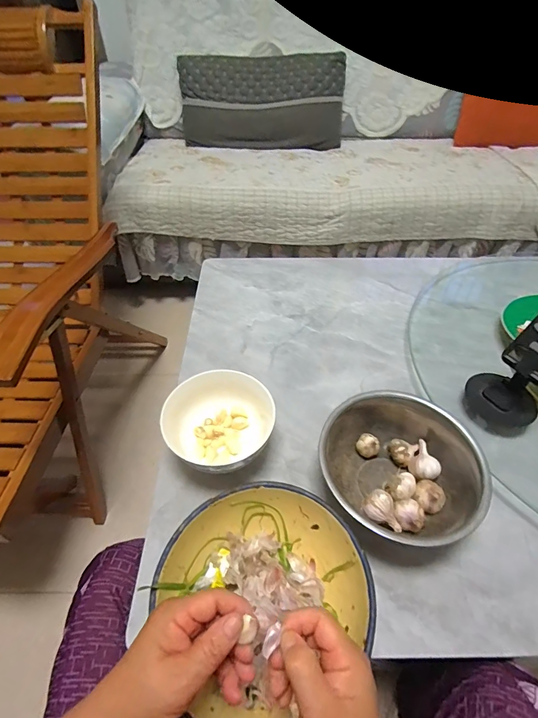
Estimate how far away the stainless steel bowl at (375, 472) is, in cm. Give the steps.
Edge pixels: (320, 468), (489, 468)
Real size ≈ 20.3 cm
Size in the image = 489 − 320 = 169 px
Focal length ≈ 370 px
Distance = focal length × real size ÷ size in the image = 370 × 20.3 ÷ 169 = 44.4 cm
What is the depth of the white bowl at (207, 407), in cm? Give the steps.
Edge pixels: (159, 421), (275, 421)
Real size ≈ 15.2 cm
Size in the image = 275 − 159 = 116 px
Distance = focal length × real size ÷ size in the image = 370 × 15.2 ÷ 116 = 48.5 cm
